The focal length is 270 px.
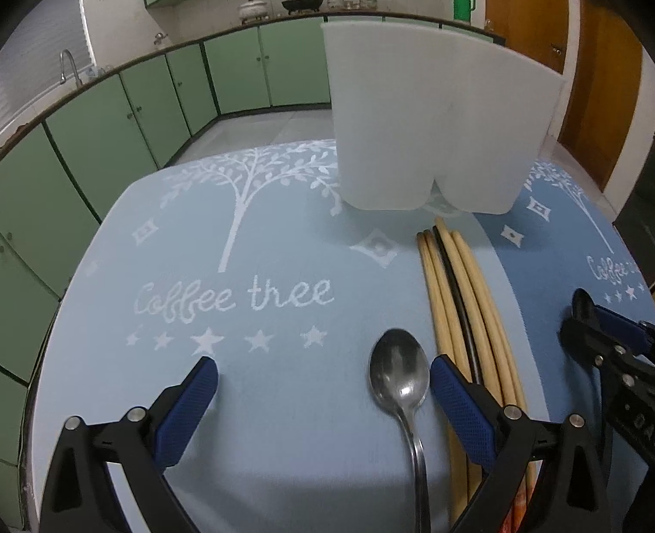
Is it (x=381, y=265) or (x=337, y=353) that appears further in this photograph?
(x=381, y=265)

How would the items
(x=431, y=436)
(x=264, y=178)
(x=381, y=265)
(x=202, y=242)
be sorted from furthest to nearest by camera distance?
(x=264, y=178) > (x=202, y=242) > (x=381, y=265) > (x=431, y=436)

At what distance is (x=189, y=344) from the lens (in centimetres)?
12.2

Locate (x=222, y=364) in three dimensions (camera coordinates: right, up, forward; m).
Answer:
(-0.051, -0.047, 0.116)

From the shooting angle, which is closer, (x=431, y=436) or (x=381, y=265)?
(x=431, y=436)

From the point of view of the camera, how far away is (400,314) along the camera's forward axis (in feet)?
0.418

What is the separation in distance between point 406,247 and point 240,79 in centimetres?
210.9

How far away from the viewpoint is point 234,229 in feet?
0.569

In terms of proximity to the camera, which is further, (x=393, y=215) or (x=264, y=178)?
(x=264, y=178)

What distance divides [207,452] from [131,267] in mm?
146

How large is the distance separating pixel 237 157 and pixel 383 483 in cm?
27.9

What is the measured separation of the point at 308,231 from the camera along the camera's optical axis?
0.167m

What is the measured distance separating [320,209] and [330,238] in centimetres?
2.9

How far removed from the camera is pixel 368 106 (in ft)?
0.384

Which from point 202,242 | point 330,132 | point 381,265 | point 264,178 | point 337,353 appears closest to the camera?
point 337,353

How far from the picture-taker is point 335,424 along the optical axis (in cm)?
9.7

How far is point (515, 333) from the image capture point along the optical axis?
11.4 cm

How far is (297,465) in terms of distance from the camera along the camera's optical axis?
86mm

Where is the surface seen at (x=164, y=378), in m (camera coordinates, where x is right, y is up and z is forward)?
(-0.086, -0.058, 0.110)

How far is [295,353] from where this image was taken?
118mm

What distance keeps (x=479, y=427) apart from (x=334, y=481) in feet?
0.201

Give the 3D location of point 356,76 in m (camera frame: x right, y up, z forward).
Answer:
(0.014, 0.093, 0.104)

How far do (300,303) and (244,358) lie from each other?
0.040 metres
